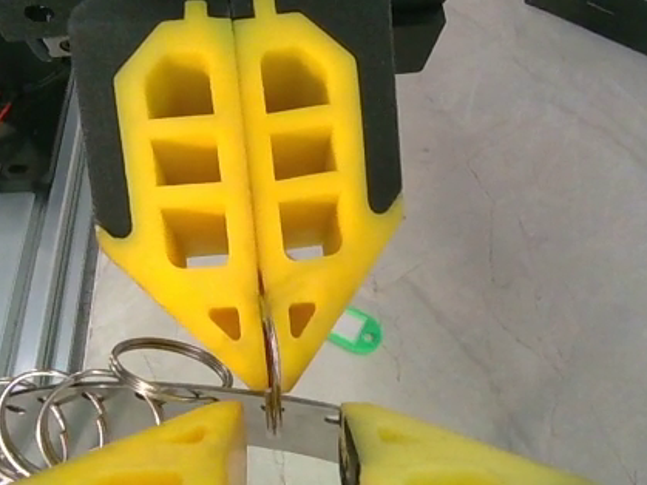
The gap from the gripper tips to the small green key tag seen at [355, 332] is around 8.8 inches.
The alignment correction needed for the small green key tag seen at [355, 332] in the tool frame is 1.4 inches right and 4.8 inches down.
